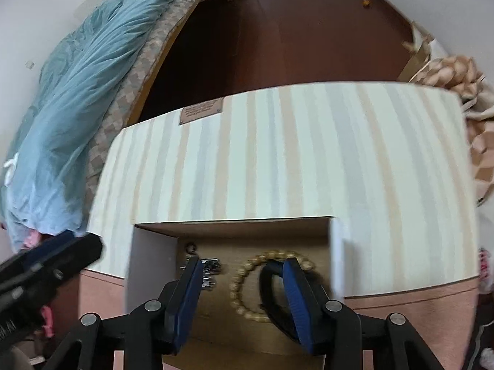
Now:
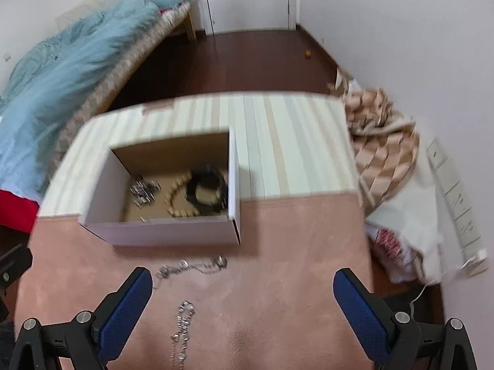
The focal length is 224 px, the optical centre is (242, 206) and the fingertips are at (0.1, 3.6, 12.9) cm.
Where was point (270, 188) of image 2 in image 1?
[380, 277]
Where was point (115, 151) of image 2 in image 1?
[147, 227]
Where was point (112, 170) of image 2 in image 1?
[148, 248]
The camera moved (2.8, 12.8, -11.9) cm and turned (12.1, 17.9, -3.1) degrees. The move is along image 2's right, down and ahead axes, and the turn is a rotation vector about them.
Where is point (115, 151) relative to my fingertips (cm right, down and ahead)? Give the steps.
Match in image 1: (147, 227)
Lens distortion: too large to triangulate
Estimated depth ≈ 27.1 cm
Right of the camera ≈ -17.9 cm
Down from the camera ≈ -7.8 cm
From the fingertips = (right, down, depth) - fingertips = (-17.9, -7.8, 27.1) - (0.1, 3.6, 12.9) = (-18.0, -11.4, 14.2) cm
Would the fingertips close on that exact spot? no
